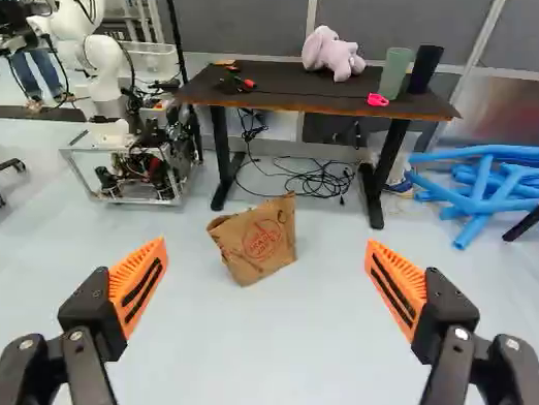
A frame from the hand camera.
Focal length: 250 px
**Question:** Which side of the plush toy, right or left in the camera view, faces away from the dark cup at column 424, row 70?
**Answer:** left

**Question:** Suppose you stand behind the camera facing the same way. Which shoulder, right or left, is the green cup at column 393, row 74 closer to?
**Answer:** right

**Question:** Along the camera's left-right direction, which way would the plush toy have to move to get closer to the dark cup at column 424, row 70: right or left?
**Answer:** right

